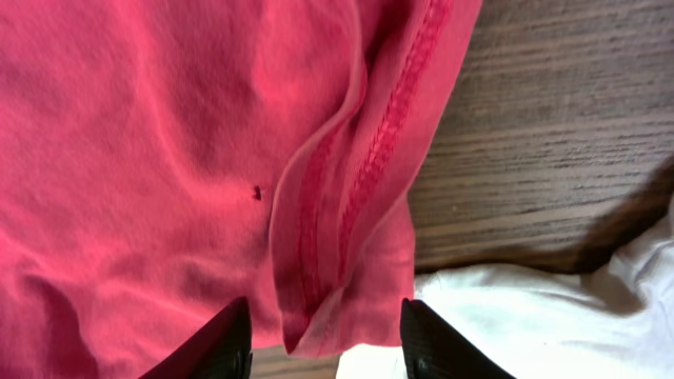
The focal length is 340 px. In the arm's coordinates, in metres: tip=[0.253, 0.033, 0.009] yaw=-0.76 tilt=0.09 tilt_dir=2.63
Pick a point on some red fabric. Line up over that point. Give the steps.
Red fabric: at (221, 122)
Where the gripper would land: (337, 275)
Error right in the image ≈ -0.034 m
Error up in the image ≈ 0.048 m
Image right, in the arm's axes = (cos(yaw), sin(yaw)) = (cos(-0.76), sin(-0.76)) = (0.725, -0.689)
Image up, in the arm's axes = (-sin(yaw), cos(yaw)) = (0.689, 0.725)
Move = error right × image right + error up × image up = -0.034 × (0.725, -0.689) + 0.048 × (0.689, 0.725) = (0.008, 0.058) m
Target = tip + move = (0.253, 0.033) + (0.008, 0.058) = (0.261, 0.091) m
Distance to move = √(0.008² + 0.058²) = 0.059 m
Already lined up (within 0.02 m)? 0.059 ≥ 0.02, so no
